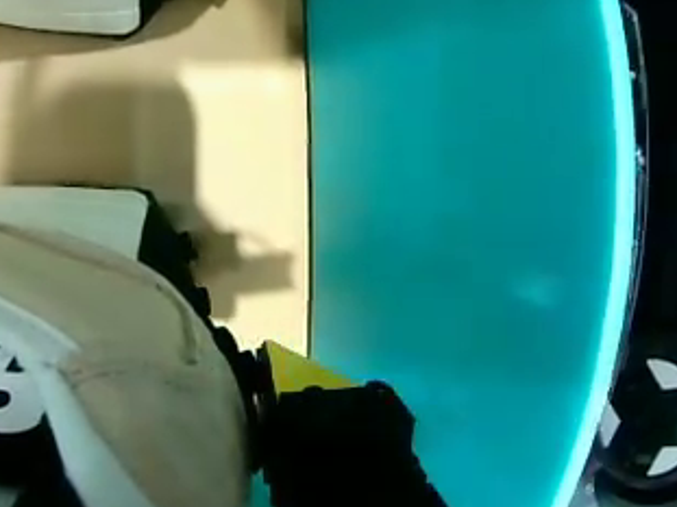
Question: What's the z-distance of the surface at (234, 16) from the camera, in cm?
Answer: About 16 cm from the camera.

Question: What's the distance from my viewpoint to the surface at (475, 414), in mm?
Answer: That's 113 mm.

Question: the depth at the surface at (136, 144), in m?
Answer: Its depth is about 0.15 m.

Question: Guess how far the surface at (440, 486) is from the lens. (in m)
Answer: Close to 0.12 m.

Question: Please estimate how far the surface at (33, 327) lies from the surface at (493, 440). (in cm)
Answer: It comes to 10 cm.

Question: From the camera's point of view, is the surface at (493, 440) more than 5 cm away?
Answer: yes

